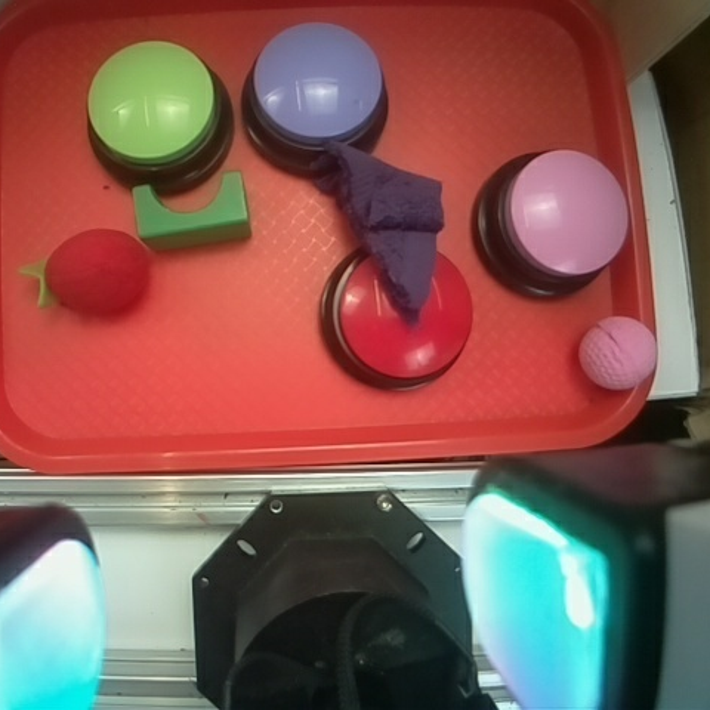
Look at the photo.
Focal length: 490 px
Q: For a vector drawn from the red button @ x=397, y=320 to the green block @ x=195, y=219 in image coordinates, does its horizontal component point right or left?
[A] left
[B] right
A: [A]
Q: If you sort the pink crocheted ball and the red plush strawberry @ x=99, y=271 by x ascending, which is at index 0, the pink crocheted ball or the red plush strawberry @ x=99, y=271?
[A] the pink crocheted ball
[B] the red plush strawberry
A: [B]
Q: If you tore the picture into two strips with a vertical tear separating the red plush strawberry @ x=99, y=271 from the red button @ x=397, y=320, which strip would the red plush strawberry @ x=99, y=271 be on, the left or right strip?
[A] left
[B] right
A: [A]
